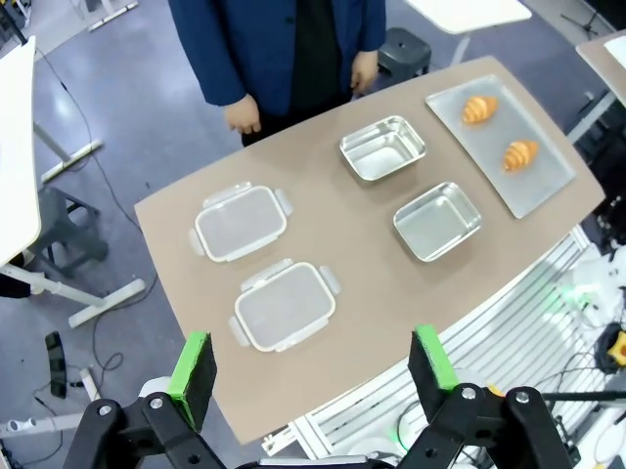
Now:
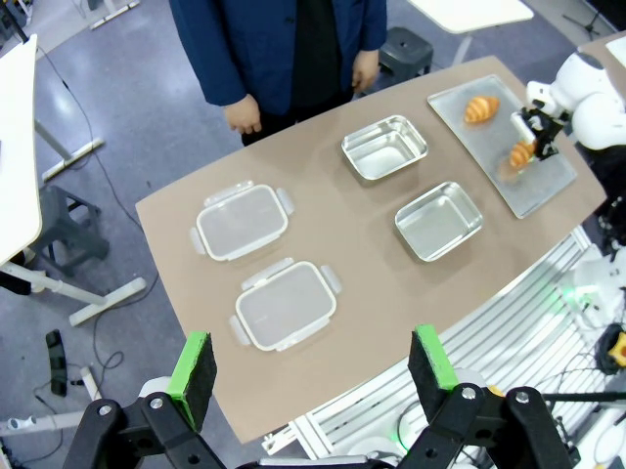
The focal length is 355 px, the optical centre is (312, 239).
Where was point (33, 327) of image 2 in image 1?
[33, 329]
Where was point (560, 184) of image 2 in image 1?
[559, 183]
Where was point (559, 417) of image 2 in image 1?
[559, 417]
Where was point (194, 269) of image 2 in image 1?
[193, 270]
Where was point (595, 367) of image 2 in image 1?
[594, 367]
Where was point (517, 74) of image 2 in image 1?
[515, 74]
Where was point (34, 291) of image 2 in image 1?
[34, 293]
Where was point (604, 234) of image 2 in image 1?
[603, 233]
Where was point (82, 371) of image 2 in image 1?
[82, 373]
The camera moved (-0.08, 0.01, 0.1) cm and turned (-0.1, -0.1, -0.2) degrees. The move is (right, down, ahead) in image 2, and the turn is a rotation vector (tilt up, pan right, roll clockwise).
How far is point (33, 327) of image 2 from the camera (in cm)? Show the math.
In image 1: (33, 329)
Lens distortion: too large to triangulate
Estimated depth ≈ 154.2 cm
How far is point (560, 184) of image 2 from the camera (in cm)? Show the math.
In image 1: (559, 183)
Lens distortion: too large to triangulate
Estimated depth ≈ 81.8 cm
